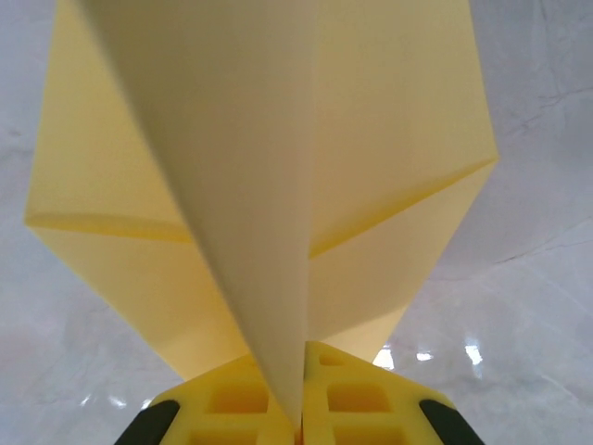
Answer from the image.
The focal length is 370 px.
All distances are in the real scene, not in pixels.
Input: How far is the spot at [18, 403] away from the spot at [589, 327]?
Output: About 21.5 cm.
Input: Estimate the extra distance from the camera to the spot at [589, 327] compared with the spot at [424, 197].
Output: The spot at [589, 327] is farther by 2.2 cm.
Input: depth of the spot at [485, 208]
Output: The spot at [485, 208] sits about 10.1 cm away.
Input: Depth to the spot at [18, 403], please.
Output: That's 15.3 cm.
Input: What is the true 3D distance from the spot at [540, 214] to the spot at [464, 328]?
Output: About 4.1 cm, straight-line.
Input: Which one is deeper in the image, the spot at [540, 214] or the spot at [64, 311]?
Output: The spot at [64, 311] is farther.
